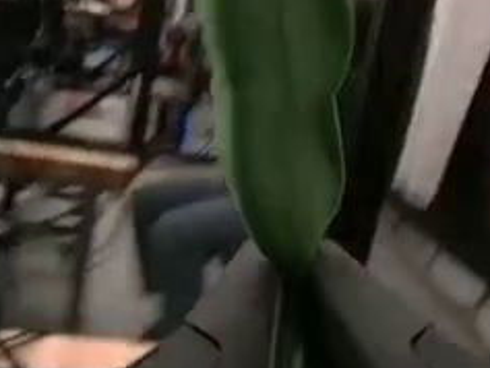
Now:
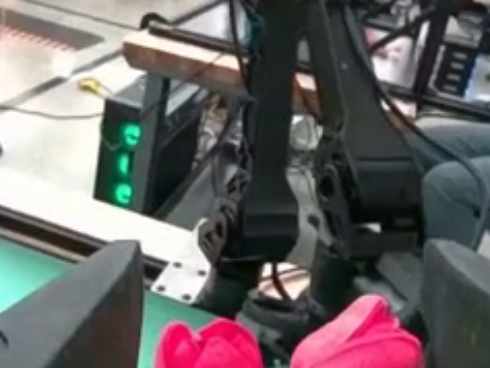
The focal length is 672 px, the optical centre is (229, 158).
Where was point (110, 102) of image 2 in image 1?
out of view
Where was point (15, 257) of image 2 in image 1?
out of view
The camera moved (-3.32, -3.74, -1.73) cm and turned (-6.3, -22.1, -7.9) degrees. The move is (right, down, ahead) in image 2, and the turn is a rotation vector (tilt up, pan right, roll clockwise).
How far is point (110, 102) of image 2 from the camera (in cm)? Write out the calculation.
Same point in image 1: out of view, so can't triangulate
Depth by eye ≈ 235.7 cm
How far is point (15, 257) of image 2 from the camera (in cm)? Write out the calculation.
Same point in image 1: out of view, so can't triangulate
Depth by eye ≈ 76.2 cm
